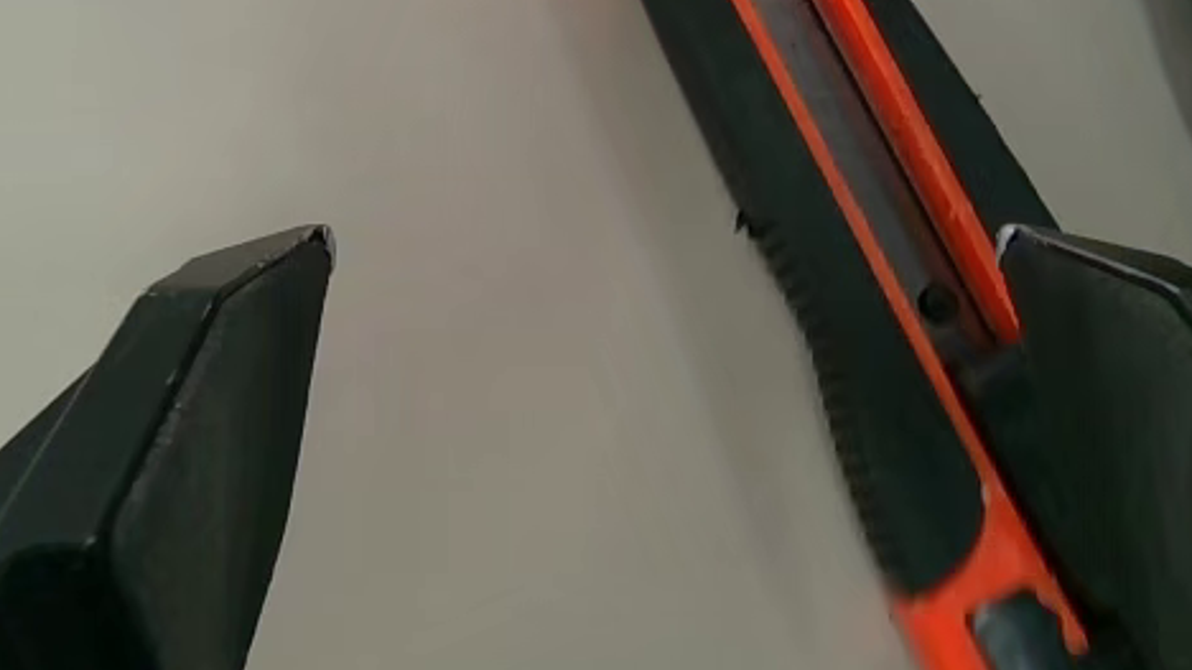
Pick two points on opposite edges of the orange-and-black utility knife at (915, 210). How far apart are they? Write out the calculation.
True size ≈ 3.6 cm
Endpoints: (774, 269), (1019, 168)
Size in the image = √((1019 − 774)² + (269 − 168)²) = 265 px
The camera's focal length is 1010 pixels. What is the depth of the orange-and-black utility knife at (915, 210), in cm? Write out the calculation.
Depth = focal length × true size / size in the image = 1010 × 3.6 / 265 = 13.7 cm
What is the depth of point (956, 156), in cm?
13.5
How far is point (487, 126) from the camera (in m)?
0.136
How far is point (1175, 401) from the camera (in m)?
0.074
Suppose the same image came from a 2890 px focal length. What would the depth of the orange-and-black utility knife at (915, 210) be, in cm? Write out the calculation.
Depth = focal length × true size / size in the image = 2890 × 3.6 / 265 = 39.3 cm
